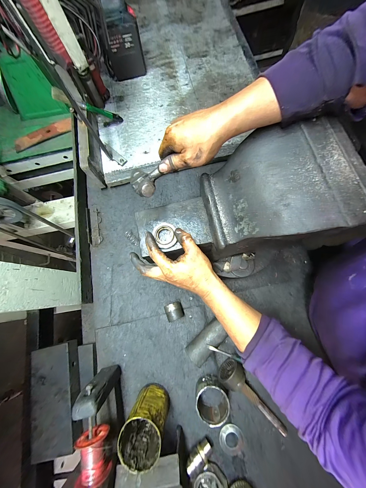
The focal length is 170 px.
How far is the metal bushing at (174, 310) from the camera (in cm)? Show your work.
Edges: (171, 303), (177, 320)
Actual size across the line of sight ≈ 4.6 cm
Size in pixels = √((177 − 171)² + (320 − 303)²) = 18 px
Distance = focal length × actual size ÷ size in pixels = 170 × 4.6 ÷ 18 = 43.4 cm
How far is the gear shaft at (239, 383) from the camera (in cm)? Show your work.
Edges: (224, 361), (285, 437)
Actual size across the line of sight ≈ 20.7 cm
Size in pixels = √((285 − 224)² + (437 − 361)²) = 97 px
Distance = focal length × actual size ÷ size in pixels = 170 × 20.7 ÷ 97 = 36.3 cm
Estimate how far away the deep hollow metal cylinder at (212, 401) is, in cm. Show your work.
Edges: (212, 375), (212, 428)
Actual size across the line of sight ≈ 11.3 cm
Size in pixels = 428 − 375 = 53 px
Distance = focal length × actual size ÷ size in pixels = 170 × 11.3 ÷ 53 = 36.2 cm
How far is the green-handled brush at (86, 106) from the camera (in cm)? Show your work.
Edges: (51, 91), (121, 122)
Actual size across the line of sight ≈ 22.8 cm
Size in pixels = √((121 − 51)² + (122 − 91)²) = 77 px
Distance = focal length × actual size ÷ size in pixels = 170 × 22.8 ÷ 77 = 50.3 cm
